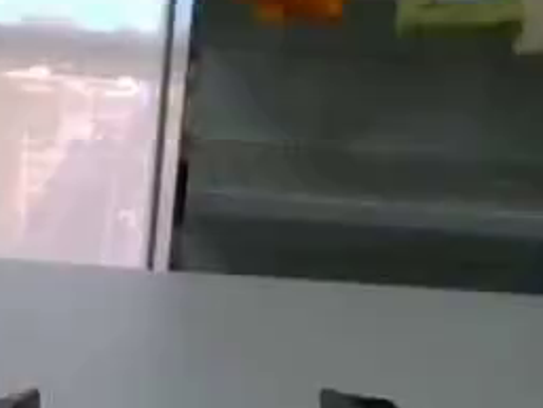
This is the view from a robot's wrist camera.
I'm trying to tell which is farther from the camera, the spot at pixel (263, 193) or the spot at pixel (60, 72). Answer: the spot at pixel (60, 72)
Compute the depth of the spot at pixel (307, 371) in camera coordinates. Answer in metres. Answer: 0.46 metres
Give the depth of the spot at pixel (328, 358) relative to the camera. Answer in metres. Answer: 0.49 metres
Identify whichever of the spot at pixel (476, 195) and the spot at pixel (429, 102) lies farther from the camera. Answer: the spot at pixel (429, 102)
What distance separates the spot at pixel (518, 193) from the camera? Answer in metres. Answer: 1.40 metres
